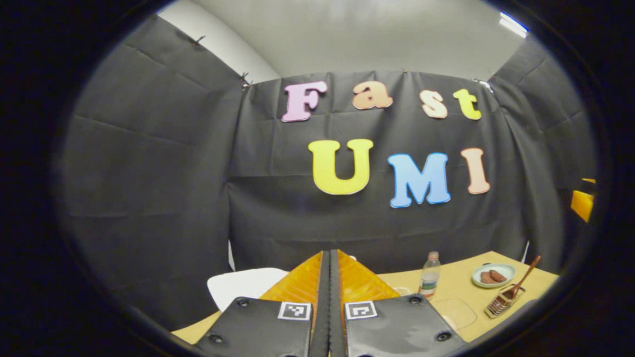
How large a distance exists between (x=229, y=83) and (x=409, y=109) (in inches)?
50.64

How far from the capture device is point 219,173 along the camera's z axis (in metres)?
1.007

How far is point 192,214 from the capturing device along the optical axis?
2.558 feet

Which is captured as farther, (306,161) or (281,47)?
(281,47)

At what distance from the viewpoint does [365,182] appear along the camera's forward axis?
88.8 centimetres

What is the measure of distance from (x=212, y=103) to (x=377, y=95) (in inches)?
42.09

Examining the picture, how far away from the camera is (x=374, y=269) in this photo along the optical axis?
824mm

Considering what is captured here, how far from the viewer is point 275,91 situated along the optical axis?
116.9cm

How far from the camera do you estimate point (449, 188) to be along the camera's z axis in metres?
0.757

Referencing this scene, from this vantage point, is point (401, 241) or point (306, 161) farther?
point (306, 161)

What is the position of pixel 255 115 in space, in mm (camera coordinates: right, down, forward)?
(-449, -504, 1155)

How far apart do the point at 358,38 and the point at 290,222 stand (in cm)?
273.2

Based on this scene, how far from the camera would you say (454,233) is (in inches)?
27.44

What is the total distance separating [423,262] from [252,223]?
993 millimetres

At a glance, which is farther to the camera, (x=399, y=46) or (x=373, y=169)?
(x=399, y=46)

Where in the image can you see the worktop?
[460,283]

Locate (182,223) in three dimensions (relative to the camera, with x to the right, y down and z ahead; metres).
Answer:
(-0.702, 0.272, 0.707)

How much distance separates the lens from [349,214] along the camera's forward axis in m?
0.894
